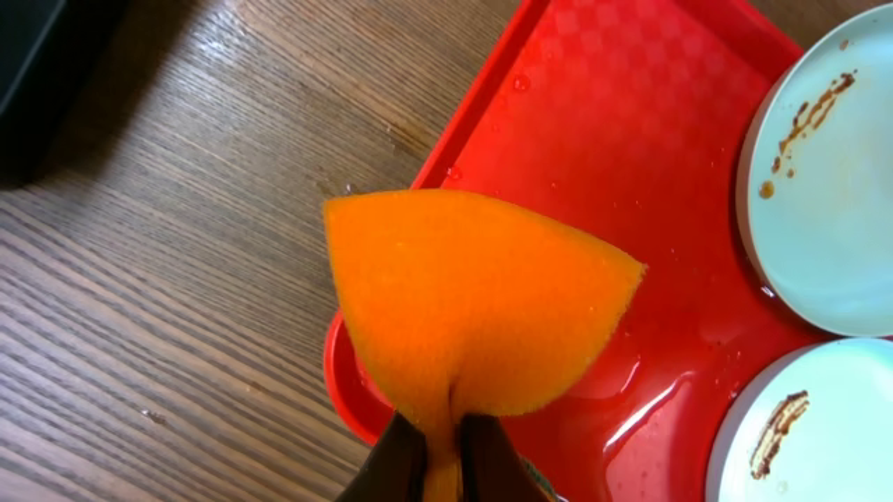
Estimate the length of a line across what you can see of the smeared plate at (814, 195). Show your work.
Real size ~ 15.9 cm
Edge pixels: (814, 46), (814, 324)
Size in pixels = 324 - 46 = 278 px
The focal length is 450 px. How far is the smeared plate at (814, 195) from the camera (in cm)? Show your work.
Distance from the camera = focal length * real size / size in pixels = 450 * 15.9 / 278 = 25.7 cm
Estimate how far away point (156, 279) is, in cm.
20.8
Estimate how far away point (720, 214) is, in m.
0.266
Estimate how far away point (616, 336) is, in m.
0.255
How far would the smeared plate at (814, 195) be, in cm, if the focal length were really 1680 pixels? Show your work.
Distance from the camera = focal length * real size / size in pixels = 1680 * 15.9 / 278 = 96.1 cm
